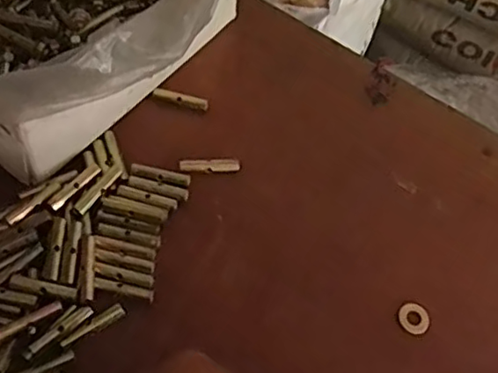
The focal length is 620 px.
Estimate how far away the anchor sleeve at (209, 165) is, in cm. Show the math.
Edges: (178, 165), (240, 165)
Actual size ~ 3.8 cm
Size in pixels = 240 - 178 = 62 px
Distance = focal length * actual size / size in pixels = 620 * 3.8 / 62 = 38.0 cm
